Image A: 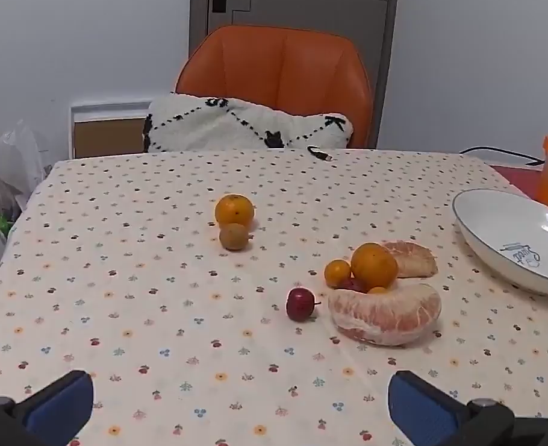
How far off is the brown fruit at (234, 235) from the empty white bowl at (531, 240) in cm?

about 34.9 cm

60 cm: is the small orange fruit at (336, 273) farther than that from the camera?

no

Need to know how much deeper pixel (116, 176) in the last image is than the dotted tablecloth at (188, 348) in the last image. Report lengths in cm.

about 24.0 cm

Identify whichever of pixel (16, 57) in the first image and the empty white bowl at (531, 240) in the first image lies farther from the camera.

pixel (16, 57) in the first image

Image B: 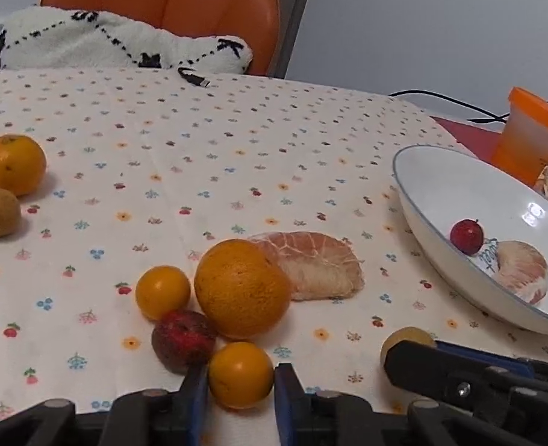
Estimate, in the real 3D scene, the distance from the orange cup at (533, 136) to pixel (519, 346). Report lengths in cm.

about 29.1 cm

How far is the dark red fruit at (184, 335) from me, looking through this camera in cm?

about 15.6 cm

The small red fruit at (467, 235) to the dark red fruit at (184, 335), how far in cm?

about 20.6 cm

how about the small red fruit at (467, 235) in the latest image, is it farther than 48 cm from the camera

no

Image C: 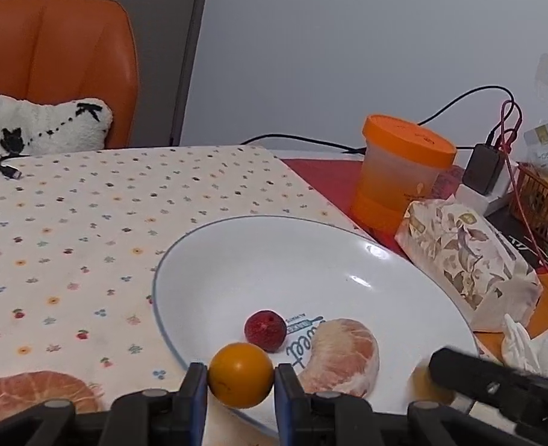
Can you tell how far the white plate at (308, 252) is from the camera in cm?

about 32.4 cm

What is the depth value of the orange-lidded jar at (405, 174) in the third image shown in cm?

about 41.4 cm

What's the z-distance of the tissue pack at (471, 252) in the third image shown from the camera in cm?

about 33.3 cm

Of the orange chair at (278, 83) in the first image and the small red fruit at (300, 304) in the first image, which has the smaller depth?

the small red fruit

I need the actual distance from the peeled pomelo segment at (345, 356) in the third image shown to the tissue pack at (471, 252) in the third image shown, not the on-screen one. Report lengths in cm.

about 16.0 cm

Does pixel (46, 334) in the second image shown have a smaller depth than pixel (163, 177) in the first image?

yes

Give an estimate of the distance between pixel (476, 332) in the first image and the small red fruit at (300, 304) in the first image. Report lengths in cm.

about 14.9 cm

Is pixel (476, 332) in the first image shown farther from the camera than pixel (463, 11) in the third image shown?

no

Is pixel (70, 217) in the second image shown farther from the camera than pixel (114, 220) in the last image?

no

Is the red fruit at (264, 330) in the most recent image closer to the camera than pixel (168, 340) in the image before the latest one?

no

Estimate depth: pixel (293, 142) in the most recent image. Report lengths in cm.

about 123.7 cm

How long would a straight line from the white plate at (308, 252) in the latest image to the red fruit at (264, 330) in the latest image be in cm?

about 9.5 cm

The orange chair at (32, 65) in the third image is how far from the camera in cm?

about 72.4 cm

